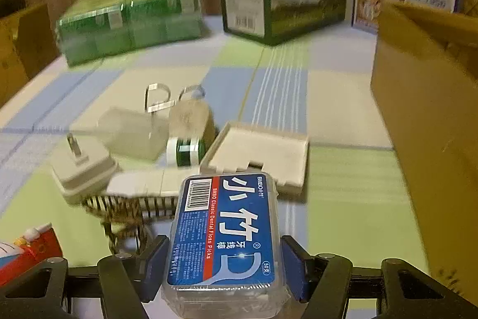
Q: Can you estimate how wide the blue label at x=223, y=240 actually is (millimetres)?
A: Best guess: 42 millimetres.
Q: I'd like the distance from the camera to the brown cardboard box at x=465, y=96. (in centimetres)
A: It's about 14.3 centimetres away.
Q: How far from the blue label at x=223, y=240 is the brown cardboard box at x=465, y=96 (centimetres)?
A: That's roughly 16.4 centimetres.
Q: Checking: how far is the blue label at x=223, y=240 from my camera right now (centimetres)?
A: Around 12.8 centimetres.
